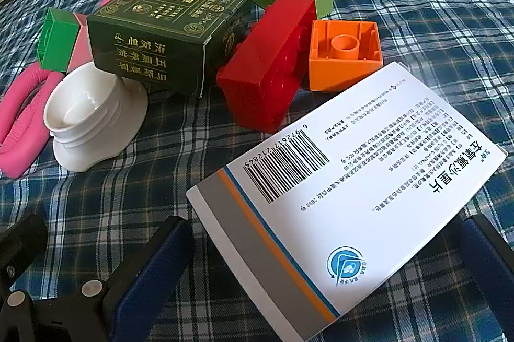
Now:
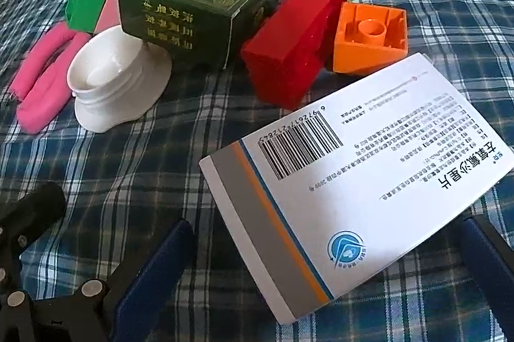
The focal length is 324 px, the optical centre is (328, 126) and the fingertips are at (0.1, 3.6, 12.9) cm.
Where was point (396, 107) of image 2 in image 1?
[378, 117]
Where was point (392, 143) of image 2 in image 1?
[379, 154]
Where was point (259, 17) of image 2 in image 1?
[230, 43]
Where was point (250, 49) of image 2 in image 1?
[225, 76]
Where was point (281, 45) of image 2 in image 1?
[255, 69]
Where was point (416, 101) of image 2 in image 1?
[397, 109]
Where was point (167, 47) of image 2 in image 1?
[141, 80]
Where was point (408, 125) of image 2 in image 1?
[392, 134]
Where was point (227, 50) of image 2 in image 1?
[201, 78]
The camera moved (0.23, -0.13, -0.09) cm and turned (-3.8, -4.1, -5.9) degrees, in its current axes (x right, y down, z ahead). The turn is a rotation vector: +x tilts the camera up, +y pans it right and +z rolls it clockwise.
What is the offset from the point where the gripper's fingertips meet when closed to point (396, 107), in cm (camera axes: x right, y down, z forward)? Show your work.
Same point in image 1: (378, 117)
Lens distortion: small
Without the rotation = (378, 117) rotated by (3.8, 4.1, 5.9) degrees = (404, 102)
Shift in x = 404 − 396 = 8 px, too small to triangulate
Depth by eye ≈ 11.8 cm
Right of the camera = (x − centre x) × depth / focal length = (396 − 328) × 11.8 / 324 = 2.5 cm
Down from the camera = (y − centre y) × depth / focal length = (107 − 126) × 11.8 / 324 = -0.7 cm
Offset = (right, down, depth) − fingertips = (2.5, -0.7, 11.8) − (0.1, 3.6, 12.9) = (2.4, -4.3, -1.1) cm
Between the fingers? no
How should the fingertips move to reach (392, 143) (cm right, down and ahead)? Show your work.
Same point in image 1: (379, 154)
Lens distortion: small
Without the rotation = (379, 154) rotated by (3.8, 4.1, 5.9) degrees = (401, 139)
Shift in x = 401 − 392 = 9 px, too small to triangulate
Depth by eye ≈ 11.0 cm
Right of the camera = (x − centre x) × depth / focal length = (392 − 328) × 11.0 / 324 = 2.2 cm
Down from the camera = (y − centre y) × depth / focal length = (143 − 126) × 11.0 / 324 = 0.6 cm
Offset = (right, down, depth) − fingertips = (2.2, 0.6, 11.0) − (0.1, 3.6, 12.9) = (2.1, -3.0, -1.9) cm
Between the fingers? no
